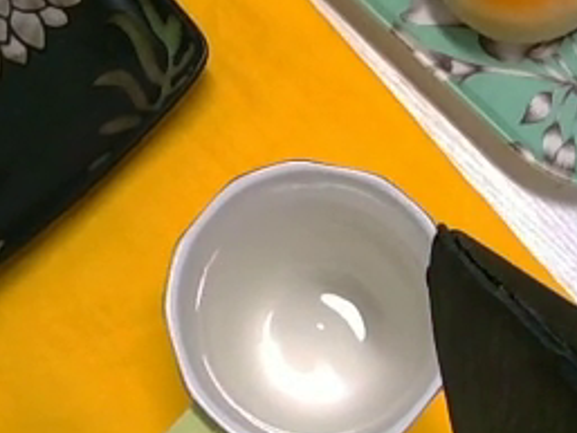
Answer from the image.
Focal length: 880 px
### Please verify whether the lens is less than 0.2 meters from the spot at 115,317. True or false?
false

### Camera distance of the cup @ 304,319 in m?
0.347 meters

